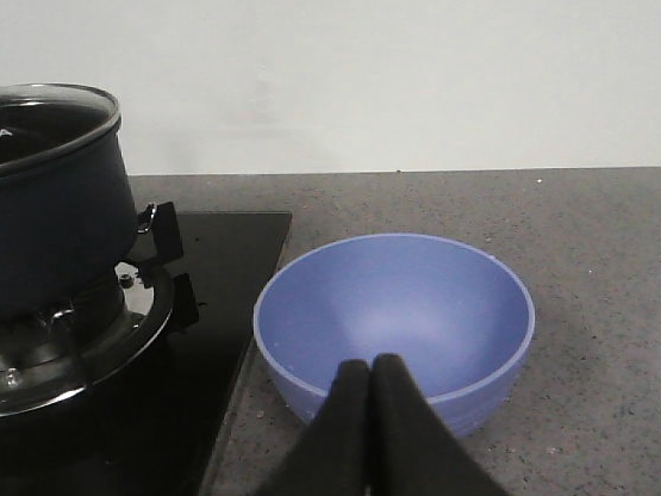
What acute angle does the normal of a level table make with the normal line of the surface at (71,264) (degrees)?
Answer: 86°
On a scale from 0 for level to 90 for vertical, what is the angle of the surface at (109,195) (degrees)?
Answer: 89°
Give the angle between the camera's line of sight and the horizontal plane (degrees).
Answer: 31°
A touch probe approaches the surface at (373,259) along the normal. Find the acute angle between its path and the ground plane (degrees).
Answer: 6°
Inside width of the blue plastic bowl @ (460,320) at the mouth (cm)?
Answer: 14.3 centimetres
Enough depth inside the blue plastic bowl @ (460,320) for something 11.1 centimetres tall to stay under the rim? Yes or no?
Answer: No
